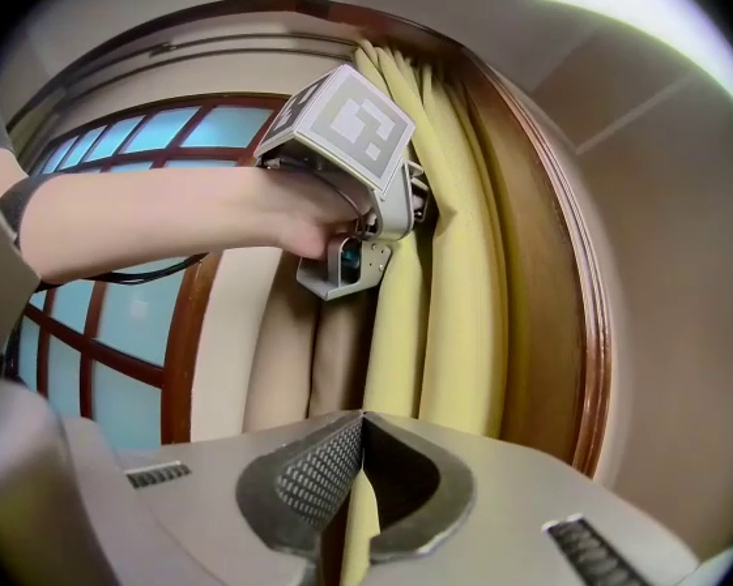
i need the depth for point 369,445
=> Estimated at 3.4 in.
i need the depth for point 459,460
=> Estimated at 2.0 in.
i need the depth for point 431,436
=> Estimated at 2.8 in.
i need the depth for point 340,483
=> Estimated at 2.9 in.
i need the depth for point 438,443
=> Estimated at 2.5 in.
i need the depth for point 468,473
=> Estimated at 1.7 in.
